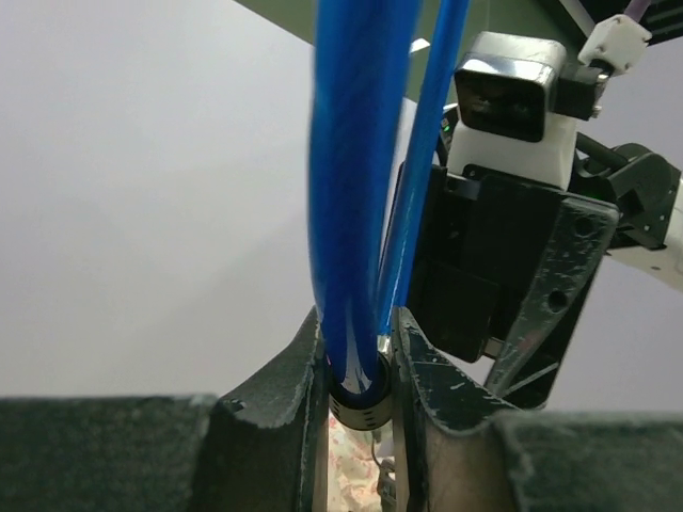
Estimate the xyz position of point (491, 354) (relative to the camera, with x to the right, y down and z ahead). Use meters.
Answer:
(0.078, 0.051, 0.237)

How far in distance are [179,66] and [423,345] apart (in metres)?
0.806

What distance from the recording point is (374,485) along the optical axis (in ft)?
3.022

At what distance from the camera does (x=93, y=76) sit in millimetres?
695

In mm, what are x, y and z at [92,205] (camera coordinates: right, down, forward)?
(-367, -75, 695)

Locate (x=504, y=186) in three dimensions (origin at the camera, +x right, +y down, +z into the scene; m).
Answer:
(0.075, -0.032, 0.209)

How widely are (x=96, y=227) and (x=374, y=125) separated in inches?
28.41

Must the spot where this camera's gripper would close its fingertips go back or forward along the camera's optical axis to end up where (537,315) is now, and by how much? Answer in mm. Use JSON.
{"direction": "forward", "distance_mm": 42}

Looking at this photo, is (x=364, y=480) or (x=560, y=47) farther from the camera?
(x=364, y=480)

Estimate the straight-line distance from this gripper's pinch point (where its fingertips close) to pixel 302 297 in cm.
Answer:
80.9

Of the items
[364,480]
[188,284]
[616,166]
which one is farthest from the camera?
[364,480]

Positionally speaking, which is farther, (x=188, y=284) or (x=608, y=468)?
(x=188, y=284)

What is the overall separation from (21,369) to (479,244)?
670 millimetres

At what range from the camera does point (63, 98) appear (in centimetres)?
67.1

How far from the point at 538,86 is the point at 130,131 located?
697 millimetres

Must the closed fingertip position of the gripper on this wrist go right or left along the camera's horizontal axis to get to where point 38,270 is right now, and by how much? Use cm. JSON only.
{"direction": "left", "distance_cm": 42.4}

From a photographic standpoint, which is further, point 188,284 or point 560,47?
point 188,284

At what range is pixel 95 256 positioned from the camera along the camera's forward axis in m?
0.698

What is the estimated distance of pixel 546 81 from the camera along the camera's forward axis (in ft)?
0.581

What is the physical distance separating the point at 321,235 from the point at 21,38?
0.752 metres

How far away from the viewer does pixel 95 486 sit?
1.24 inches

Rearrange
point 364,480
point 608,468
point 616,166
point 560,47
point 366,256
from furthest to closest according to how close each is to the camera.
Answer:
point 364,480
point 616,166
point 560,47
point 366,256
point 608,468

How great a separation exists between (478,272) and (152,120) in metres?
0.684

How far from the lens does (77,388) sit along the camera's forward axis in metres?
0.683

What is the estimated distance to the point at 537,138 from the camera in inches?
8.05

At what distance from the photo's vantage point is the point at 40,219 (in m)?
0.652

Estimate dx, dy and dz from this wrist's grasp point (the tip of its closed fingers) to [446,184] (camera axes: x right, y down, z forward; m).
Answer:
(0.044, -0.054, 0.072)
